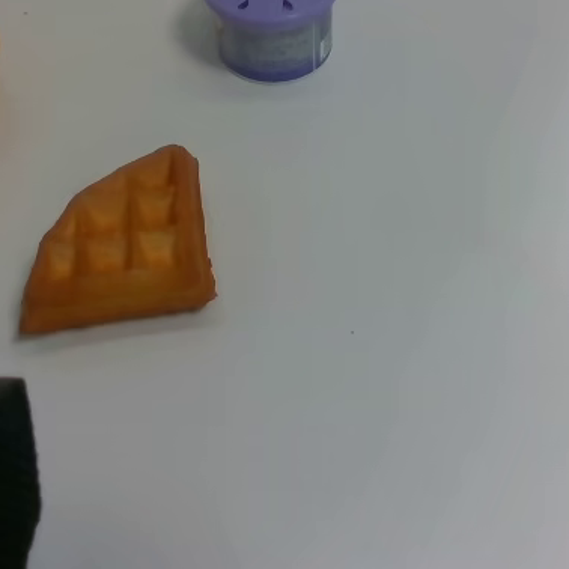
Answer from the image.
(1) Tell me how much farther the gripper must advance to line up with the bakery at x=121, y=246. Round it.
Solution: 0.27 meters
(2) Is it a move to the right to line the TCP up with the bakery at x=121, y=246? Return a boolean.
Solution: False
